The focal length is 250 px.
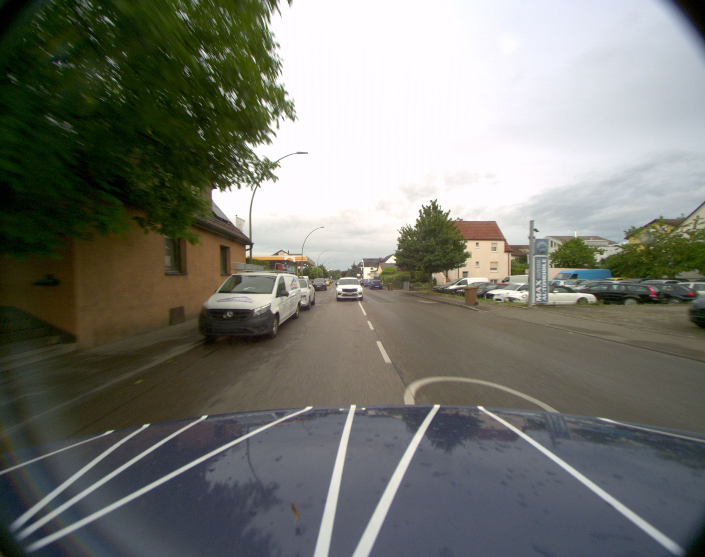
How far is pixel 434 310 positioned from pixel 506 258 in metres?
30.1

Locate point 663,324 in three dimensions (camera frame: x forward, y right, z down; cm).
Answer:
(901, 1126, 158)

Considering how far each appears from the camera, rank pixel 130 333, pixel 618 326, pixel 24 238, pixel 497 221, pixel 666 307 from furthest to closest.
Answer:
pixel 497 221 > pixel 666 307 > pixel 618 326 > pixel 130 333 > pixel 24 238

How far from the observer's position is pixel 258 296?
711 cm

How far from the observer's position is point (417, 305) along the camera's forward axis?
15991 millimetres

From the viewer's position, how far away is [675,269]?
2167 cm

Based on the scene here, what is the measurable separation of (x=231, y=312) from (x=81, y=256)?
330 centimetres

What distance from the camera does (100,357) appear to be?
5.41 m

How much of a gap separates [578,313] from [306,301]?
513 inches

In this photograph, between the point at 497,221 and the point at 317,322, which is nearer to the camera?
the point at 317,322

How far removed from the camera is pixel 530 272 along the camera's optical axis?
41.4ft

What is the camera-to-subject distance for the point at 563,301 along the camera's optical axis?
13.9 meters

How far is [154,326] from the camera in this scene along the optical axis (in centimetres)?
750

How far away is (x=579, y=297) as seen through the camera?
45.7 feet

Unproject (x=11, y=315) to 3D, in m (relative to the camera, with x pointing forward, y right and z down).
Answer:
(5.10, -7.06, 0.71)

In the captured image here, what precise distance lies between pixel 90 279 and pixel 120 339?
1.69 meters

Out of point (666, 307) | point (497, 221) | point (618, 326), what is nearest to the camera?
point (618, 326)

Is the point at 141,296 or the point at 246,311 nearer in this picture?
the point at 246,311

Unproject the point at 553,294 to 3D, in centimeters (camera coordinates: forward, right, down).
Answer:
(1379, 1111, 74)

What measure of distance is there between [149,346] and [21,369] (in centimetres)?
206

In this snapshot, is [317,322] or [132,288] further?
[317,322]

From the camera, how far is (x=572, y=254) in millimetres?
41091

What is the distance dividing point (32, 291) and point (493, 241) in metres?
42.0
